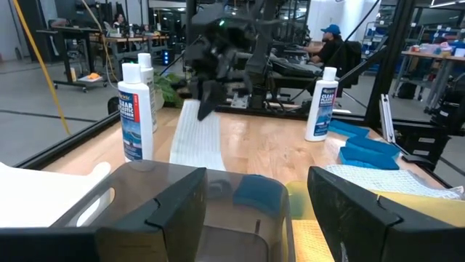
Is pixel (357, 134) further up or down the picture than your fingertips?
In the picture, pixel (357, 134) appears further up.
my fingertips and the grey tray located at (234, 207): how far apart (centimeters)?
Close to 19.6 cm.
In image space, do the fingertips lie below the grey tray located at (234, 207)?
No.
